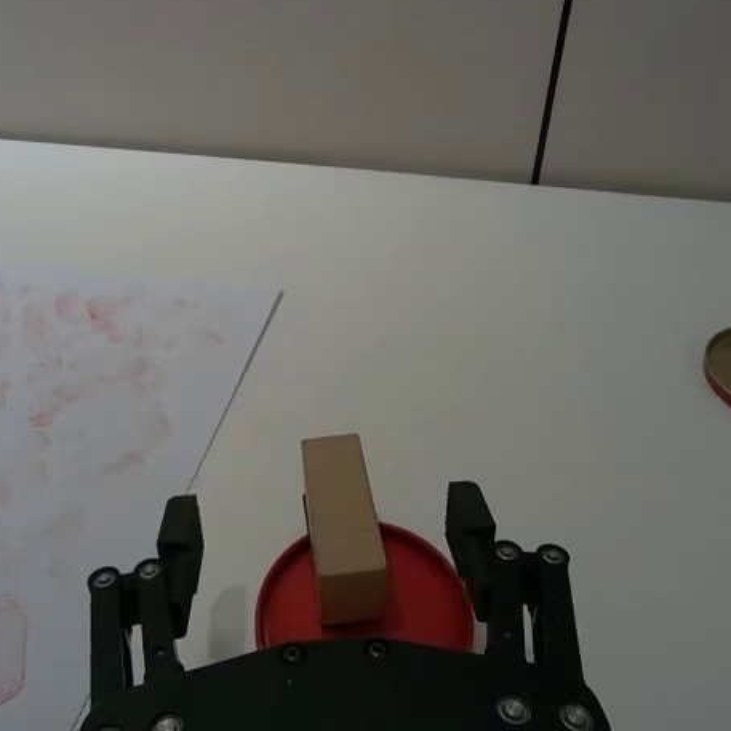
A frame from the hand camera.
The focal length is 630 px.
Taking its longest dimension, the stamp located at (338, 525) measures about 55 millimeters.
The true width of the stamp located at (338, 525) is 19 millimeters.
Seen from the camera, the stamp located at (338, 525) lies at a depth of 175 millimeters.
